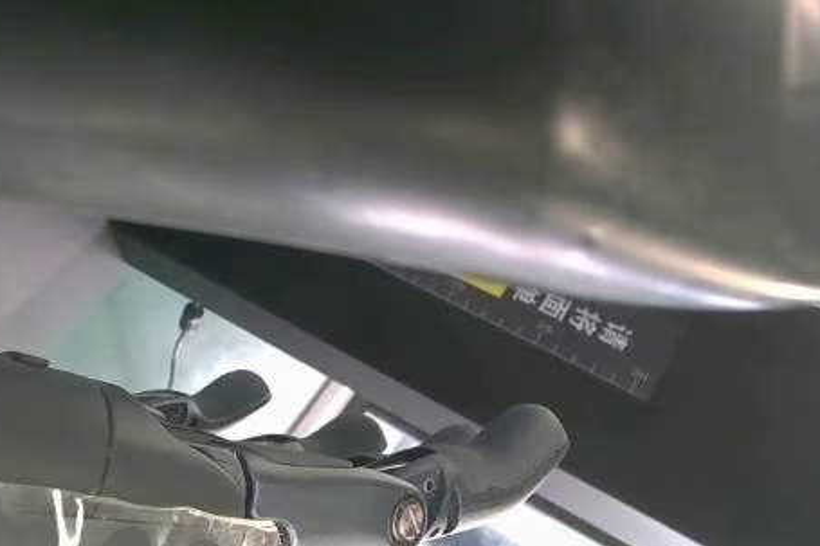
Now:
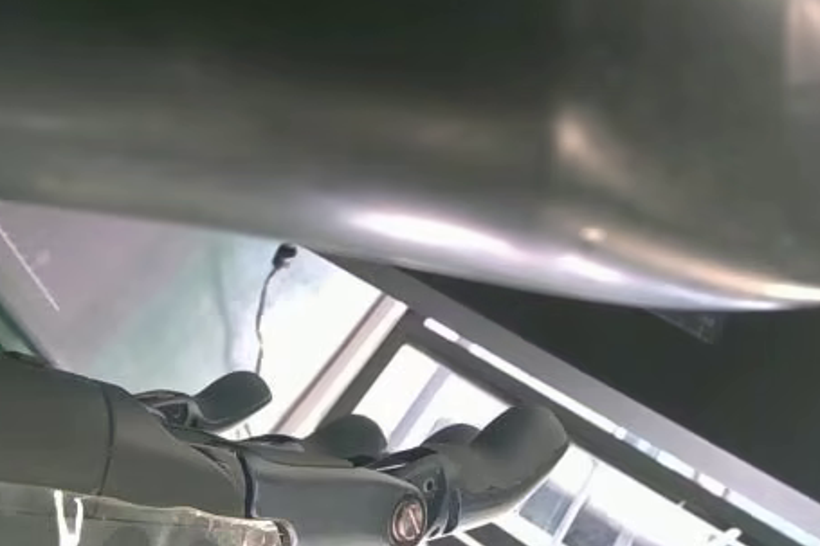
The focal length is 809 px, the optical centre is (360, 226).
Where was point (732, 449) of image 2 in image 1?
[675, 520]
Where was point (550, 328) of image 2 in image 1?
[471, 390]
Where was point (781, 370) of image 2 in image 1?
[725, 427]
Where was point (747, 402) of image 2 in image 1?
[689, 465]
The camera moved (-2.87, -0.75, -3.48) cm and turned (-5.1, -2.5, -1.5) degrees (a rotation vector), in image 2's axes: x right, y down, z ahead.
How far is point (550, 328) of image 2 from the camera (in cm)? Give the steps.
Match in image 1: (471, 390)
Lens distortion: small
Corrected for the turn = (471, 390) rotated by (5.1, 2.5, 1.5) degrees = (502, 320)
Parallax in x = 502 - 550 = -48 px
Pixels from centre = 502 - 360 = 142 px
Depth = (focal length * move right - pixels from centre * move ahead) / parallax = (809 * (-2.87) - 142 * (-3.48)) / (-48) = (-2321.83 - (-494.16)) / (-48) = -1827.67 / (-48) = 38.1 cm
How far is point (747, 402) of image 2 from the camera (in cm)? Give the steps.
Match in image 1: (689, 465)
Lens distortion: small
Corrected for the turn = (689, 465) rotated by (5.1, 2.5, 1.5) degrees = (717, 401)
Parallax in x = 717 - 747 = -30 px
Pixels from centre = 717 - 360 = 357 px
Depth = (focal length * move right - pixels from centre * move ahead) / parallax = (809 * (-2.87) - 357 * (-3.48)) / (-30) = (-2321.83 - (-1242.36)) / (-30) = -1079.47 / (-30) = 36.0 cm
